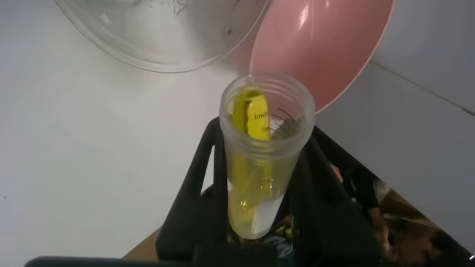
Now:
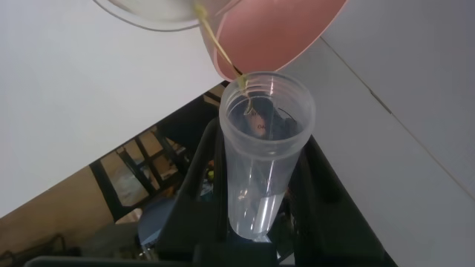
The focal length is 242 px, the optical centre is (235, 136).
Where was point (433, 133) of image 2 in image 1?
out of view
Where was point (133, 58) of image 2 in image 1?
[188, 118]
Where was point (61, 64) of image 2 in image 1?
[130, 132]
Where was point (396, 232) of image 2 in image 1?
out of view
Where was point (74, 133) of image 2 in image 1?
[147, 194]
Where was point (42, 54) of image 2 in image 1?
[115, 126]
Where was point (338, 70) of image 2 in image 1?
[410, 94]
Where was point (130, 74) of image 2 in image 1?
[188, 133]
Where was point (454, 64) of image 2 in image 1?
out of view
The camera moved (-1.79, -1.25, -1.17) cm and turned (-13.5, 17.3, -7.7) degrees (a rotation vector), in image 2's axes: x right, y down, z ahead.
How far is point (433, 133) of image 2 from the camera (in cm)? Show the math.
Match in image 1: out of view, so can't triangulate
Depth ~ 31.2 cm
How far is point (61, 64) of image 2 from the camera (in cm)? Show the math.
Match in image 1: (130, 132)
Lens distortion: small
Without the rotation = (130, 132) rotated by (13.5, -17.3, 7.7) degrees = (25, 42)
Shift in x = 25 - 61 = -36 px
Pixels from centre = 25 - 235 = -210 px
Depth = (focal length * move right - pixels from centre * move ahead) / shift = (242 * (-1.79) - (-210) * (-1.17)) / (-36) = (-433.18 - 245.7) / (-36) = -678.88 / (-36) = 18.9 cm
